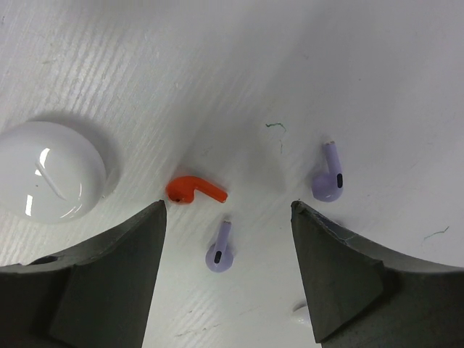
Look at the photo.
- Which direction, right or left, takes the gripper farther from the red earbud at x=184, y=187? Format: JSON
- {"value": "right"}
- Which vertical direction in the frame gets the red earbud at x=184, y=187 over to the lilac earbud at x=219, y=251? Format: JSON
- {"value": "down"}
